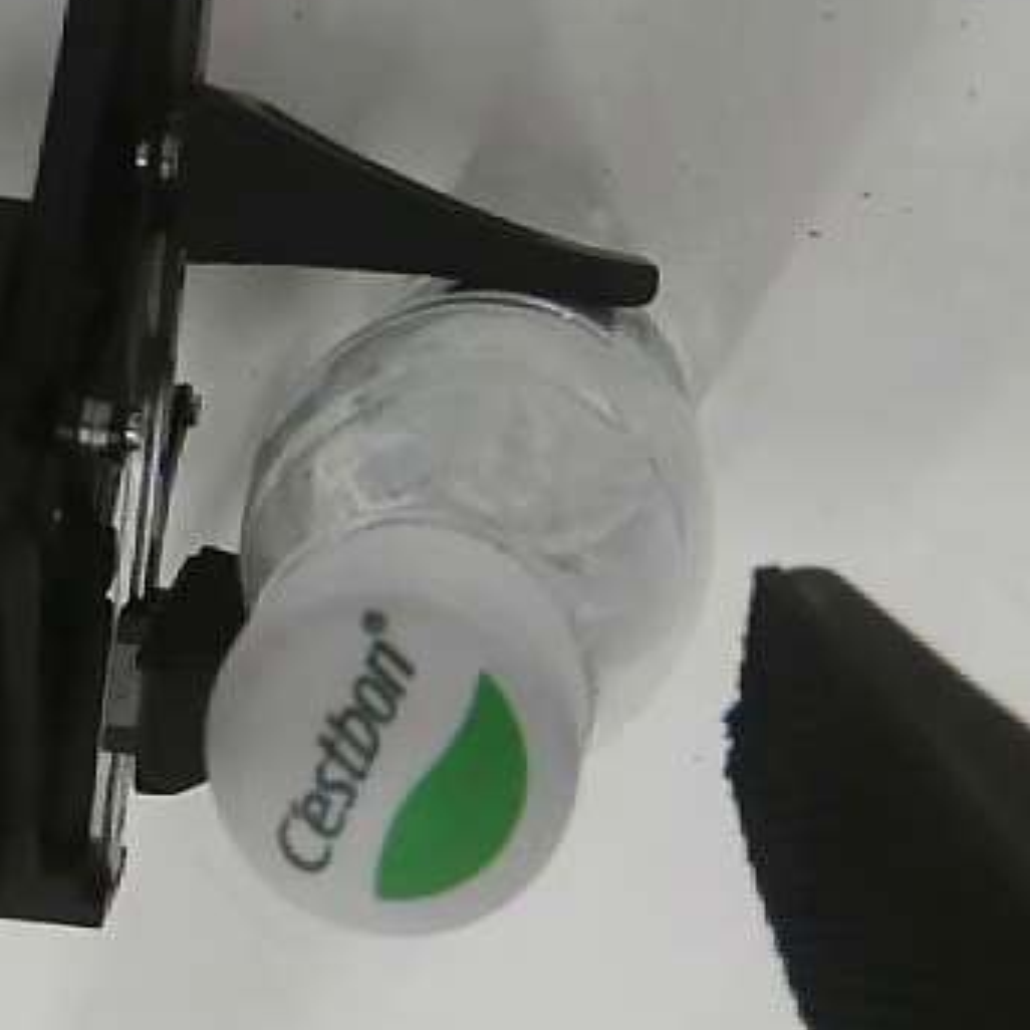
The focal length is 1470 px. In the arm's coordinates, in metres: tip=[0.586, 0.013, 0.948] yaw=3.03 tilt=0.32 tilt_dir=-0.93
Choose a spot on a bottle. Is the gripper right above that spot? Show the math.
Bottle: at (474, 525)
Where the gripper would land: (375, 687)
Error right in the picture ≈ 0.005 m
Error up in the picture ≈ 0.008 m
Picture right, in the arm's axes = (cos(yaw), sin(yaw)) = (cos(3.03), sin(3.03)) = (-0.994, 0.111)
Picture up, in the arm's axes = (-sin(yaw), cos(yaw)) = (-0.111, -0.994)
Move = error right · picture right + error up · picture up = 0.005 · (-0.994, 0.111) + 0.008 · (-0.111, -0.994) = (-0.006, -0.007) m
New position = tip + move = (0.586, 0.013) + (-0.006, -0.007) = (0.580, 0.006) m
Length of the move = √((-0.006)² + (-0.007)²) = 0.009 m
Lined up (within 0.02 m)? 0.009 < 0.02, so yes
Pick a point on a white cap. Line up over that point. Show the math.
White cap: at (399, 712)
Where the gripper would land: (375, 687)
Error right in the picture ≈ 0.002 m
Error up in the picture ≈ -0.001 m
Picture right, in the arm's axes = (cos(yaw), sin(yaw)) = (cos(3.03), sin(3.03)) = (-0.994, 0.111)
Picture up, in the arm's axes = (-sin(yaw), cos(yaw)) = (-0.111, -0.994)
Move = error right · picture right + error up · picture up = 0.002 · (-0.994, 0.111) + (-0.001) · (-0.111, -0.994) = (-0.002, 0.001) m
New position = tip + move = (0.586, 0.013) + (-0.002, 0.001) = (0.584, 0.014) m
Length of the move = √((-0.002)² + 0.001²) = 0.002 m
Lined up already (within 0.02 m)? 0.002 < 0.02, so yes
